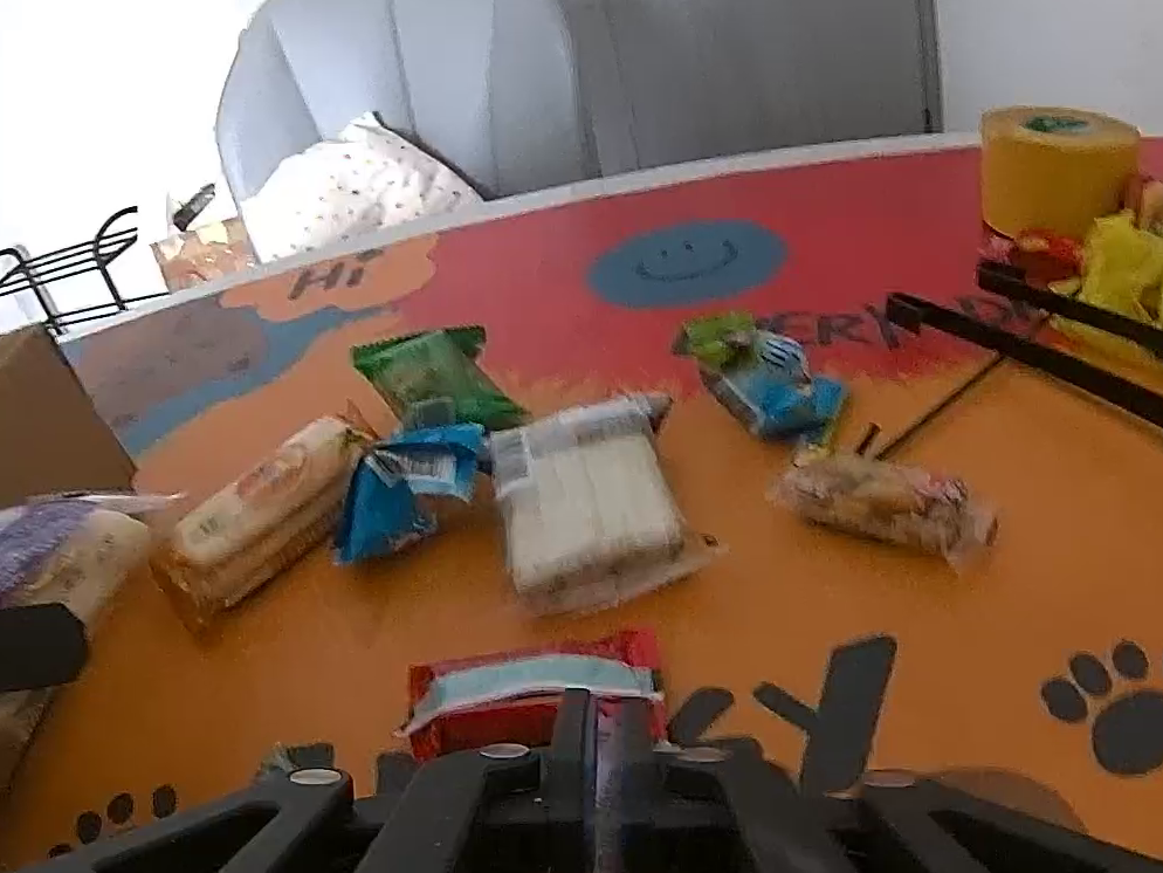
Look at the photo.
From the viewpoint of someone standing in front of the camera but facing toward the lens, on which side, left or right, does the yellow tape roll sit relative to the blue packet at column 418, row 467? left
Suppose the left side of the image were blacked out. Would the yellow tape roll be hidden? no
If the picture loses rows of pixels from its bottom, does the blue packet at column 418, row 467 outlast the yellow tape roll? no
